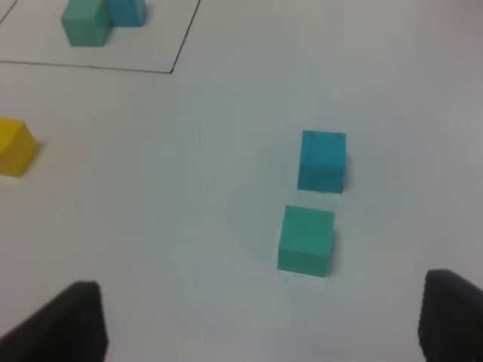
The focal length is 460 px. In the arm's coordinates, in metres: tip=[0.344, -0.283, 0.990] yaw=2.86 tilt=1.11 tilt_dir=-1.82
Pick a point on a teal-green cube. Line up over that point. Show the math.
Teal-green cube: at (306, 240)
Going straight down, the gripper lands: below the picture
Error right in the picture ≈ 0.042 m
Error up in the picture ≈ 0.142 m
Picture right, in the arm's axes = (cos(yaw), sin(yaw)) = (cos(2.86), sin(2.86)) = (-0.961, 0.278)
Picture up, in the arm's axes = (-sin(yaw), cos(yaw)) = (-0.278, -0.961)
Move = error right * picture right + error up * picture up = 0.042 * (-0.961, 0.278) + 0.142 * (-0.278, -0.961) = (-0.080, -0.125) m
Target = tip + move = (0.344, -0.283) + (-0.080, -0.125) = (0.264, -0.408) m
Length of the move = sqrt((-0.080)^2 + (-0.125)^2) = 0.148 m
Already lined up (within 0.02 m)? 0.148 >= 0.02, so no
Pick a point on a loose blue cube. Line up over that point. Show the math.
Loose blue cube: at (323, 159)
Going straight down, the gripper lands: below the picture
Error right in the picture ≈ 0.065 m
Error up in the picture ≈ 0.222 m
Picture right, in the arm's axes = (cos(yaw), sin(yaw)) = (cos(2.86), sin(2.86)) = (-0.961, 0.278)
Picture up, in the arm's axes = (-sin(yaw), cos(yaw)) = (-0.278, -0.961)
Move = error right * picture right + error up * picture up = 0.065 * (-0.961, 0.278) + 0.222 * (-0.278, -0.961) = (-0.124, -0.195) m
Target = tip + move = (0.344, -0.283) + (-0.124, -0.195) = (0.220, -0.478) m
Length of the move = sqrt((-0.124)^2 + (-0.195)^2) = 0.231 m
Already lined up (within 0.02 m)? 0.231 >= 0.02, so no
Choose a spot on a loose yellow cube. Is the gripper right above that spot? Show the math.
Loose yellow cube: at (14, 147)
Going straight down, the gripper lands: below the picture
Error right in the picture ≈ -0.221 m
Error up in the picture ≈ 0.258 m
Picture right, in the arm's axes = (cos(yaw), sin(yaw)) = (cos(2.86), sin(2.86)) = (-0.961, 0.278)
Picture up, in the arm's axes = (-sin(yaw), cos(yaw)) = (-0.278, -0.961)
Move = error right * picture right + error up * picture up = -0.221 * (-0.961, 0.278) + 0.258 * (-0.278, -0.961) = (0.141, -0.309) m
Target = tip + move = (0.344, -0.283) + (0.141, -0.309) = (0.485, -0.592) m
Length of the move = sqrt(0.141^2 + (-0.309)^2) = 0.340 m
Lined up (within 0.02 m)? 0.340 >= 0.02, so no
